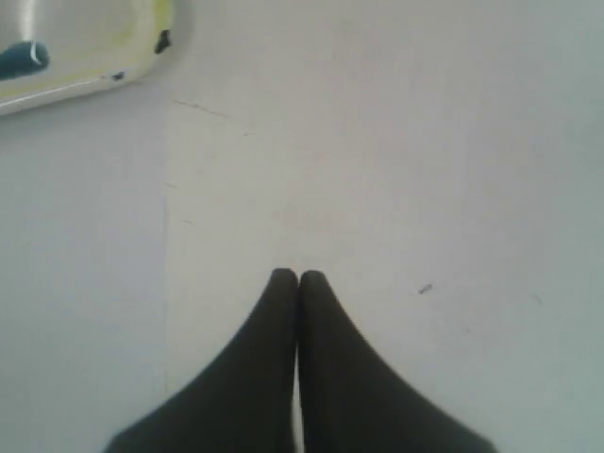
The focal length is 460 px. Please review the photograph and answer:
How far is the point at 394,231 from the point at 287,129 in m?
0.074

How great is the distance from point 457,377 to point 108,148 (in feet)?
0.682

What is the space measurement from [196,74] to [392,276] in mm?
139

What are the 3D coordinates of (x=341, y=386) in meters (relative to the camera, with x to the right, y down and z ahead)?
(0.006, 0.027, 0.072)

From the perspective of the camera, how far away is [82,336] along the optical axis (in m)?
0.236

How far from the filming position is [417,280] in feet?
0.768

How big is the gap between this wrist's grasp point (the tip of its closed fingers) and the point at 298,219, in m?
0.115

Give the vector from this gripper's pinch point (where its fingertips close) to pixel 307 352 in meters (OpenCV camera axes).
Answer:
(0.002, -0.003, -0.027)

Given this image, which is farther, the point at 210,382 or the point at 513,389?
the point at 513,389

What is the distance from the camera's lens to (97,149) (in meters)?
0.228

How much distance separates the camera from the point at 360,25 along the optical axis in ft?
0.737

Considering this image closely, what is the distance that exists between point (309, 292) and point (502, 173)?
16.3 centimetres

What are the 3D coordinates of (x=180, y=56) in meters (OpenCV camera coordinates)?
(-0.058, -0.073, 0.226)

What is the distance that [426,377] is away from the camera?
9.37 inches

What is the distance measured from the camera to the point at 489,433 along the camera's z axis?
0.240m

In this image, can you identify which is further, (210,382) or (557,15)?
(557,15)

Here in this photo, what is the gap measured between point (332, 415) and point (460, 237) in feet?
0.607

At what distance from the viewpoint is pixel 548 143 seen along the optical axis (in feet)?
0.749

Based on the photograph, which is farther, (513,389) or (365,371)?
(513,389)

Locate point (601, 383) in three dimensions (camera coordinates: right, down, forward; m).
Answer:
(0.152, 0.089, 0.237)

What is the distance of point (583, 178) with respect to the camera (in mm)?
230

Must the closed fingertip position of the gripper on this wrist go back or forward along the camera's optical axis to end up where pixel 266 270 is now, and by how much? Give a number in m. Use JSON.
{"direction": "forward", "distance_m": 0.115}

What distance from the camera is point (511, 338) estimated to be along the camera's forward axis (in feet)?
0.774

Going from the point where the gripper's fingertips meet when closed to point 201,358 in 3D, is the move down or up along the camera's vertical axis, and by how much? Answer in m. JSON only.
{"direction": "down", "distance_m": 0.045}

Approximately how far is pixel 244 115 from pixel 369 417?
184 millimetres
